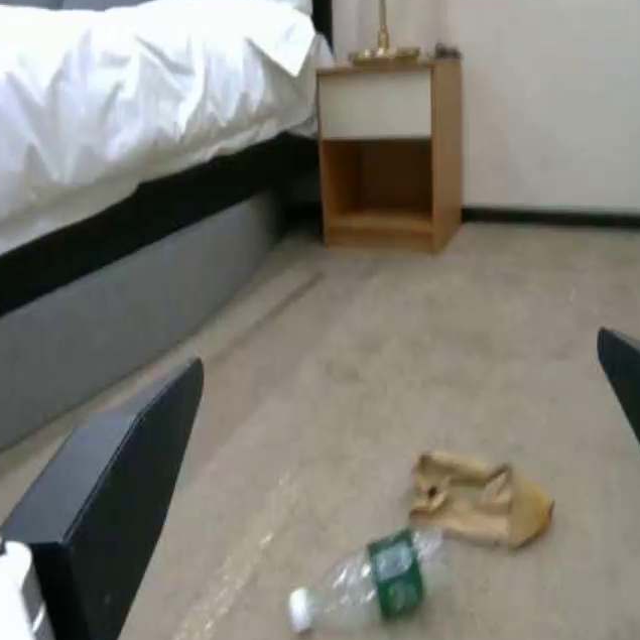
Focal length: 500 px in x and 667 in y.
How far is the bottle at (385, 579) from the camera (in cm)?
53.4
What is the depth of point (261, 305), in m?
1.317
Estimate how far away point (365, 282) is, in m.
1.403
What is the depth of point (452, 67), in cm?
157.1
